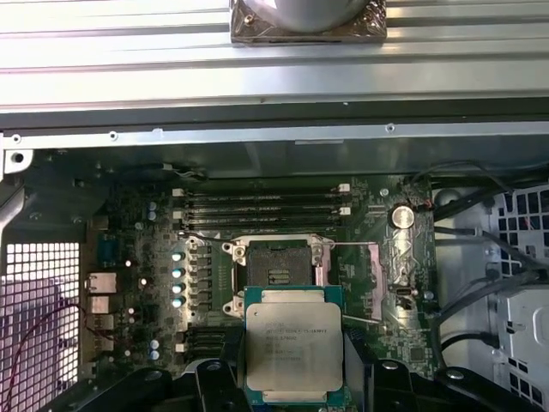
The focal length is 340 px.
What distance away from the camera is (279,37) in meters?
0.341

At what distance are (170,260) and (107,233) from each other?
0.209 feet

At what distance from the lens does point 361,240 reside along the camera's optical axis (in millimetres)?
311

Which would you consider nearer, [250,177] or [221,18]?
[250,177]

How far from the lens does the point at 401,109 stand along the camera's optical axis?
6.58 inches

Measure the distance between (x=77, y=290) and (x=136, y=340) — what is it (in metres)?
0.070

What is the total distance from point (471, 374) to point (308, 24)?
1.071 ft

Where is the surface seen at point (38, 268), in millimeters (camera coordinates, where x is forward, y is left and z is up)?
(231, 161, -40)

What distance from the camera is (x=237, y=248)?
308 mm

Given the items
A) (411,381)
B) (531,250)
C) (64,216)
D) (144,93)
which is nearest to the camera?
(411,381)

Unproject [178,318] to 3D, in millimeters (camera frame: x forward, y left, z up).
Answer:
(309, 85, -99)

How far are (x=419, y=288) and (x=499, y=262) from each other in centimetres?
8.3

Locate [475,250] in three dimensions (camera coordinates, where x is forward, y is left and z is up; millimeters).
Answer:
(322, -194, -39)

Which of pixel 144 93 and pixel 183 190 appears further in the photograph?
pixel 144 93

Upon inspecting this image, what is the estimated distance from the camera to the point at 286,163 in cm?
26.8

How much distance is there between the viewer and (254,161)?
0.261 metres

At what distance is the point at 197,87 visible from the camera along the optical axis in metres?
0.346

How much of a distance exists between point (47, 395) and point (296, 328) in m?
0.205

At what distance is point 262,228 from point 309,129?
15.8cm

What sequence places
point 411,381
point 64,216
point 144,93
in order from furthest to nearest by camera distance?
point 144,93
point 64,216
point 411,381

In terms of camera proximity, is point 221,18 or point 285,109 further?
point 221,18

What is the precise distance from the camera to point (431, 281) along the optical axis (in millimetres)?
304

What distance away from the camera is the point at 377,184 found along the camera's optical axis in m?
0.315
